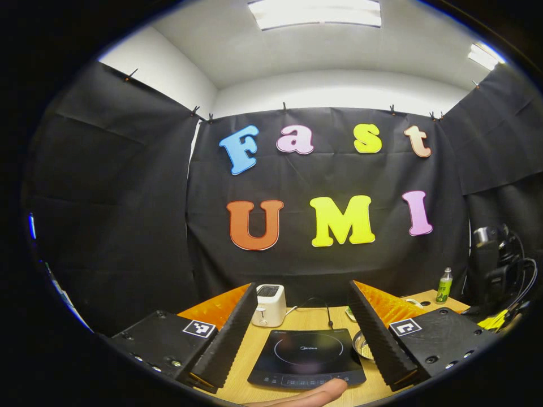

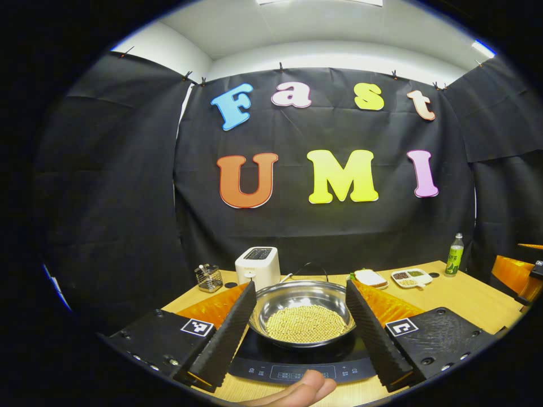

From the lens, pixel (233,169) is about 88.0 centimetres away.
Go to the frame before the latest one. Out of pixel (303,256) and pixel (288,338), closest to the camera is pixel (288,338).
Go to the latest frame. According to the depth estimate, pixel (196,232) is 89.6 centimetres from the camera.
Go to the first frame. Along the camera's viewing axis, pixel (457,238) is 62.0 centimetres out.
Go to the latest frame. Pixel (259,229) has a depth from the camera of 85.8 centimetres.
